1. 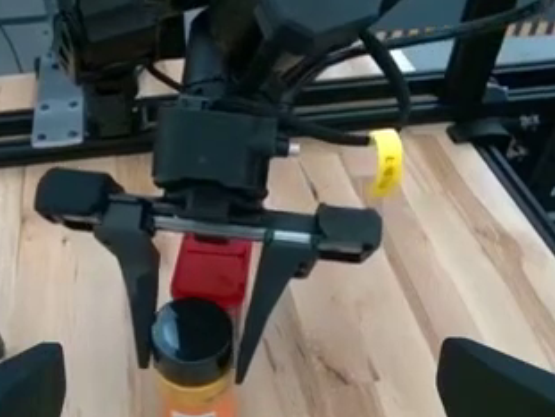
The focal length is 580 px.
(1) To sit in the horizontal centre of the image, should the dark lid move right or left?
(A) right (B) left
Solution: A
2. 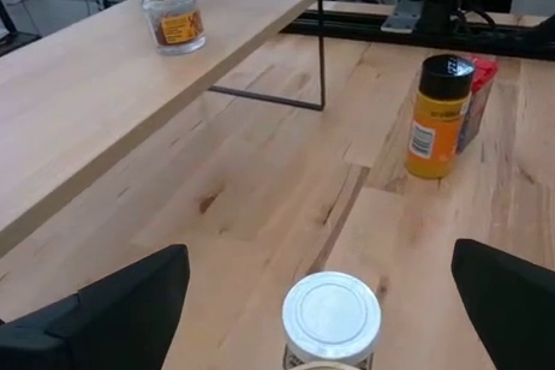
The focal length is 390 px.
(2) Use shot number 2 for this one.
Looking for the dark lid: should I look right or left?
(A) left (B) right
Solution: B
